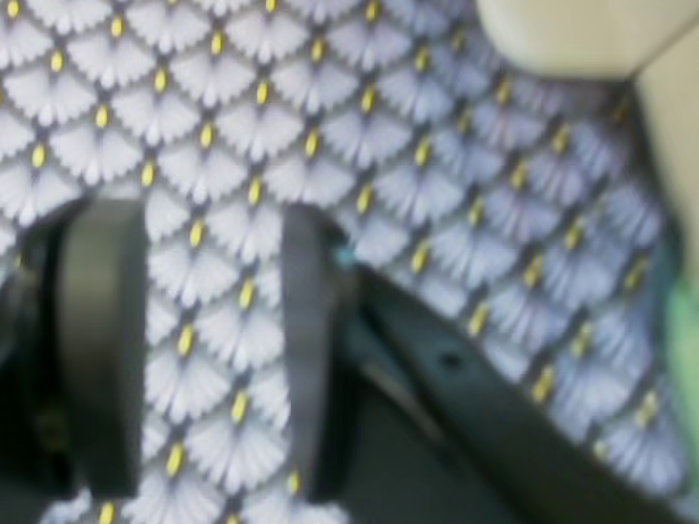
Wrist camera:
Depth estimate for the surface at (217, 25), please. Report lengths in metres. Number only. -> 0.277
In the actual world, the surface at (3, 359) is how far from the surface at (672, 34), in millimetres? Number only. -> 298
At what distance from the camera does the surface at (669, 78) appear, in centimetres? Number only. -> 30.9
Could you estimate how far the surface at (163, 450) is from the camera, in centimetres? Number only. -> 21.6
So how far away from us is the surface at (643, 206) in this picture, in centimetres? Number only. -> 29.4
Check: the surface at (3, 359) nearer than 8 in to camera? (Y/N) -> Y
